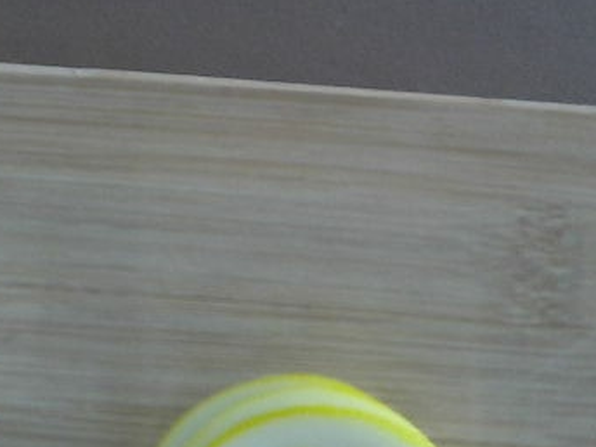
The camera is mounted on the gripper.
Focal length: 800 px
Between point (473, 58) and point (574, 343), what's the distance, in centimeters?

6.2

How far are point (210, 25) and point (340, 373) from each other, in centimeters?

7.8

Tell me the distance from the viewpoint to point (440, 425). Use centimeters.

15.7

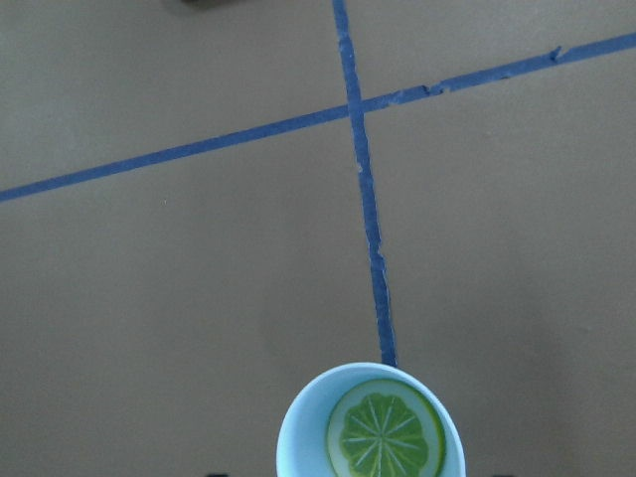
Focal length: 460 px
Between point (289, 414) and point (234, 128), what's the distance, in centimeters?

21.9

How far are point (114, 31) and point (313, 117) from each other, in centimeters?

21.4

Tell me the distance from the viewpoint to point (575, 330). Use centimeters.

24.8

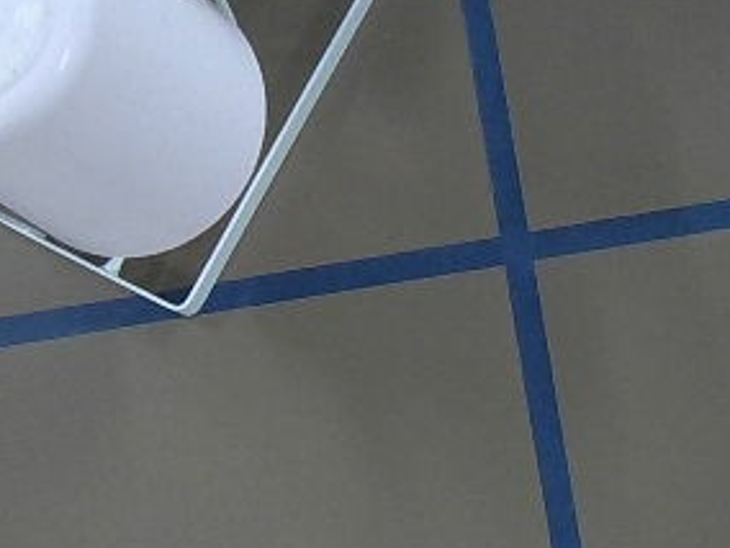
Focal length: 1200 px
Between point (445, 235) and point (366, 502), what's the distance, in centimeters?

9.4

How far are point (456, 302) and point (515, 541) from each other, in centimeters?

8.3

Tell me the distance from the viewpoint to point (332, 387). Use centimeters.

40.3

